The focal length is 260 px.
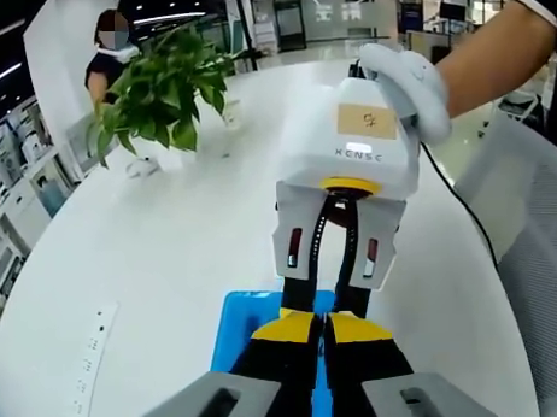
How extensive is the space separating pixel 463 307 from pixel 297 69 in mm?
1470

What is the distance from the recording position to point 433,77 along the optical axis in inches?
3.54

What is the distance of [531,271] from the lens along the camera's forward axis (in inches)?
8.23

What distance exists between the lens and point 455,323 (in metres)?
0.216

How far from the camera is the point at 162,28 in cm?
441.0

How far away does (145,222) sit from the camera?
1.628 ft

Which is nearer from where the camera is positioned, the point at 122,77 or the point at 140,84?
the point at 140,84

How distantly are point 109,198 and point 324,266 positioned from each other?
64.6 centimetres

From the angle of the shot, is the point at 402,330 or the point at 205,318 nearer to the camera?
the point at 402,330

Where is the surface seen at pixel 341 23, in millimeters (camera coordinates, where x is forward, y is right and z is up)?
(4804, 1334, 4447)

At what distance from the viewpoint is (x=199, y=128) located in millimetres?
850

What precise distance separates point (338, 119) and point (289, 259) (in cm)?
9.8

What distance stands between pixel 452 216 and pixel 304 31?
661.5 centimetres

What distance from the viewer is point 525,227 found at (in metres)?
0.237

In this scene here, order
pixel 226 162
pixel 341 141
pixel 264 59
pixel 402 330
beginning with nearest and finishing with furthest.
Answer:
pixel 341 141, pixel 402 330, pixel 226 162, pixel 264 59

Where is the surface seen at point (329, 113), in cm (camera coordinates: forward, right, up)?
(10.2, 2.1, 4.1)

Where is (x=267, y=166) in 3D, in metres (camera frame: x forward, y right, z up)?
(0.546, -0.026, 0.089)

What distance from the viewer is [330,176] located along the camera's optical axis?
0.355 feet

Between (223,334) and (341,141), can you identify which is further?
(223,334)

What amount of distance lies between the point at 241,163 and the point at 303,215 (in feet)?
1.453

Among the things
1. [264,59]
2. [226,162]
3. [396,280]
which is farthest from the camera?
[264,59]

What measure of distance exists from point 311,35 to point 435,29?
9.943 ft

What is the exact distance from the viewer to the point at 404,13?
3897 mm
